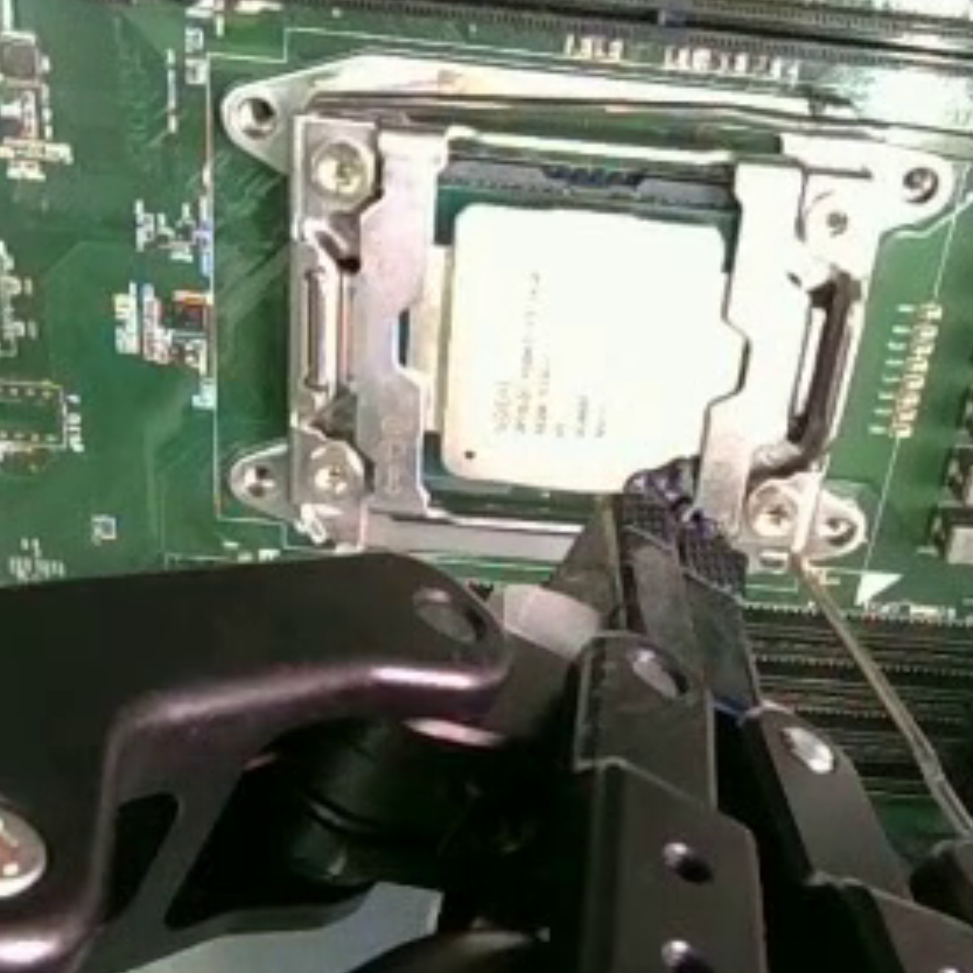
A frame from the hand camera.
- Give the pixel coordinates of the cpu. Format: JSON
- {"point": [586, 344]}
